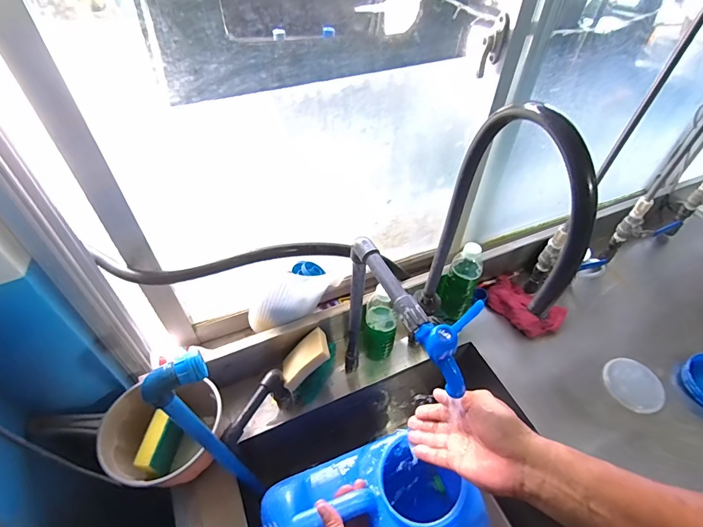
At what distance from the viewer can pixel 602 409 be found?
2.379 ft

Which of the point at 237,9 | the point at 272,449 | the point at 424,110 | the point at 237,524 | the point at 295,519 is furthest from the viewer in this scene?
the point at 272,449

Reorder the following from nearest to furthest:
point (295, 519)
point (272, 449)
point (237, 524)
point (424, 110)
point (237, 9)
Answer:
1. point (237, 9)
2. point (295, 519)
3. point (237, 524)
4. point (424, 110)
5. point (272, 449)

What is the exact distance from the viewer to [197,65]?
1.598 ft

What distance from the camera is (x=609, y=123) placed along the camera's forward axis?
822 millimetres

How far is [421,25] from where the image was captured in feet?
1.877

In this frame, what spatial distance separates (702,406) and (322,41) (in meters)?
0.928

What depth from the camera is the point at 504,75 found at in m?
0.637

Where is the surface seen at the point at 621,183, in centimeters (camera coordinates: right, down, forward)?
(77.1, -22.8, 109.2)

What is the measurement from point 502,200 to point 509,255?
5.18 inches

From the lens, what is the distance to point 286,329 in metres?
0.735

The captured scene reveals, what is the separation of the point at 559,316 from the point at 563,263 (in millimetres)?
550

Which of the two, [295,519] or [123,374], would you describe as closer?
[295,519]

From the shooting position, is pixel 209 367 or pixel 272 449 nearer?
pixel 209 367

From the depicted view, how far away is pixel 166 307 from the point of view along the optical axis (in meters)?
0.728

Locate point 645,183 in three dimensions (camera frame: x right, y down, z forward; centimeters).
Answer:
(83.0, -22.7, 108.3)

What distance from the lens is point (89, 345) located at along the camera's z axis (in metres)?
0.578

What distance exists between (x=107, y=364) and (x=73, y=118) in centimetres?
37.4

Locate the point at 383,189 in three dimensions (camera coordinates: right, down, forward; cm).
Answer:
(6.5, -14.9, 77.0)

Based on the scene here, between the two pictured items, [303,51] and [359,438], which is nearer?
[303,51]

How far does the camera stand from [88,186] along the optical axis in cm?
52.1

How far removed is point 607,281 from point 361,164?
0.701 metres

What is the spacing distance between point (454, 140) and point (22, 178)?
26.51 inches
